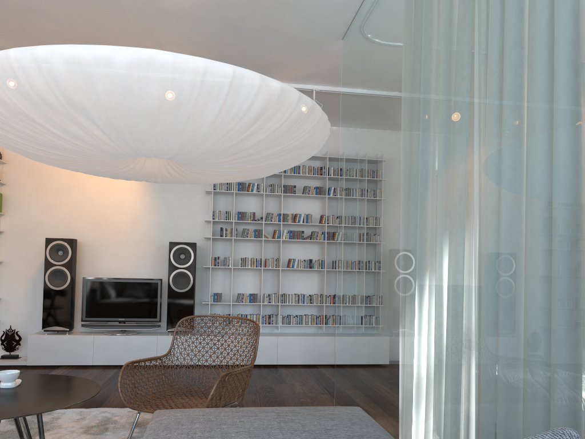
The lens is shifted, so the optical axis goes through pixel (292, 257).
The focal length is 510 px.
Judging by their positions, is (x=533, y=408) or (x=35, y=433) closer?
(x=533, y=408)

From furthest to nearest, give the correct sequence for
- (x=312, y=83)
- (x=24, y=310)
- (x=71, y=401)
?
(x=24, y=310)
(x=312, y=83)
(x=71, y=401)

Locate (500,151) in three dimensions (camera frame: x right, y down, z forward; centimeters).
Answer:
(67, -34, 162)

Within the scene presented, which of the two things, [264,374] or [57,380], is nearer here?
[57,380]

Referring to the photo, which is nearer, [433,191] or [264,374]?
[433,191]

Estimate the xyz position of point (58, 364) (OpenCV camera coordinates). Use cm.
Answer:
(-240, 110, 519)

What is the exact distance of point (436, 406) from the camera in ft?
6.66

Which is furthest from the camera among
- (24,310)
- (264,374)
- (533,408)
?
(24,310)

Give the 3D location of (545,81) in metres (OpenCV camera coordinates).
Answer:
(0.70, -0.49, 1.40)

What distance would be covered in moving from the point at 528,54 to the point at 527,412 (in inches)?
41.0

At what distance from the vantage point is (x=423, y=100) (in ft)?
7.38

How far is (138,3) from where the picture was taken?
3350 mm

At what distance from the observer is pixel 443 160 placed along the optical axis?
2.03 meters

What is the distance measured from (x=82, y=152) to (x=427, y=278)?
1.46 m

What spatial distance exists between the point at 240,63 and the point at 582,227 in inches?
142

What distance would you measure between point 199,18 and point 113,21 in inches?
24.6

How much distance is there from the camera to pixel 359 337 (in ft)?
10.2

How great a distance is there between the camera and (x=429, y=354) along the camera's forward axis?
2108 millimetres

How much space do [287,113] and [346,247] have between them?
73.9 inches

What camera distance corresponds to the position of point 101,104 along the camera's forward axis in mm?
1508

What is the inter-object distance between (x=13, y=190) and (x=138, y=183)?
4.33 ft

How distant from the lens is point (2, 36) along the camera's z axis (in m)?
3.89

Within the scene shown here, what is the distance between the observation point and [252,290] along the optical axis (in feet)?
19.2
